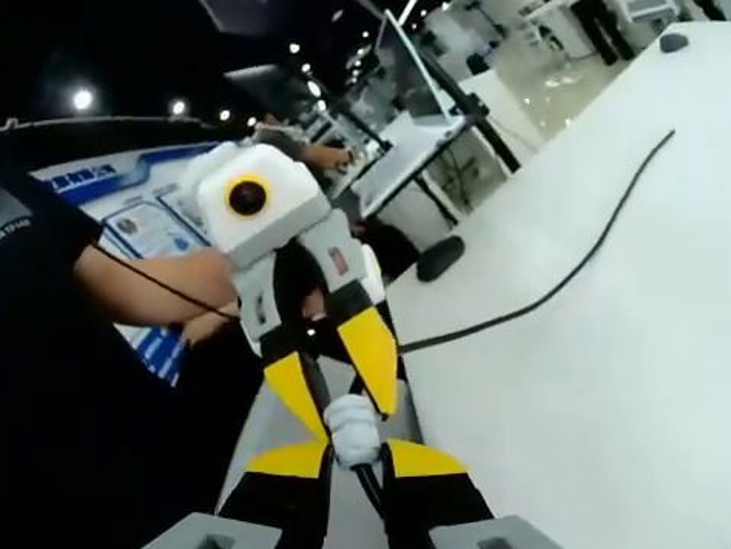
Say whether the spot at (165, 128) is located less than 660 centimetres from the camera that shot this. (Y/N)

Y

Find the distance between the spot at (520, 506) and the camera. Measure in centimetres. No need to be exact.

19 centimetres

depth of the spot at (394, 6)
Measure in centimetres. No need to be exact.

404 centimetres

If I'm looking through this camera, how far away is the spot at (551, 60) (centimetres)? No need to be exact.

307 centimetres

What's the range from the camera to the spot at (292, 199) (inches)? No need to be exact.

7 inches

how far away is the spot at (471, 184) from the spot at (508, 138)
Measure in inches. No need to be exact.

21 inches

